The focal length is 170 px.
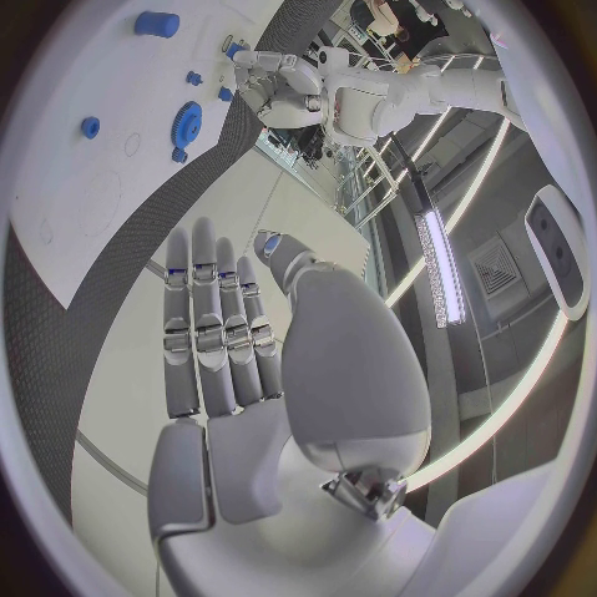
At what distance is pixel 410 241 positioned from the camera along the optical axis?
7.422 ft

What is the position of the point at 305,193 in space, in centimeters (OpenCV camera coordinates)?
(6.6, -71.1, 133.2)

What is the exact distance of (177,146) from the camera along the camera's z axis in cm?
17.1

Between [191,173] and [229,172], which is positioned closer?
[191,173]

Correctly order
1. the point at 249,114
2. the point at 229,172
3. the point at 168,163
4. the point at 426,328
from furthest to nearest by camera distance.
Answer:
the point at 426,328
the point at 229,172
the point at 249,114
the point at 168,163

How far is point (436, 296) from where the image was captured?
1.612 feet

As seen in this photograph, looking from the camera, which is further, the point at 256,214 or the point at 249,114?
the point at 256,214

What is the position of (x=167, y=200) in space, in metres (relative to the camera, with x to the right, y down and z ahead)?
(-0.260, -0.158, 0.254)

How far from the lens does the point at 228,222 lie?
4.139 ft

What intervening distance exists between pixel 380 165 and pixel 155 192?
151.8 centimetres

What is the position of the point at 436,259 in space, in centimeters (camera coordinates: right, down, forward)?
(51.8, -11.5, 50.4)

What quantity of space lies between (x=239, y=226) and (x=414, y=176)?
1.226m

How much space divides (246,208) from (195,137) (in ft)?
3.892

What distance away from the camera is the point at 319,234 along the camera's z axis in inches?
56.28

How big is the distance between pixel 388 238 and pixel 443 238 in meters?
2.517

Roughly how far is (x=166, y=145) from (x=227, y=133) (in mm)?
239

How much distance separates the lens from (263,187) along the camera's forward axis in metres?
1.272

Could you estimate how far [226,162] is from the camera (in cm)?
45.9

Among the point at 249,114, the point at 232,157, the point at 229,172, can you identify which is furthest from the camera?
the point at 229,172

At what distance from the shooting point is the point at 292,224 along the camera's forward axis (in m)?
1.375

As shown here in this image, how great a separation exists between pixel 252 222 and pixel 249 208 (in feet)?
0.314

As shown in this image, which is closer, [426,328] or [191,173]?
[191,173]

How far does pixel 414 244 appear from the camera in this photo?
218.3 centimetres
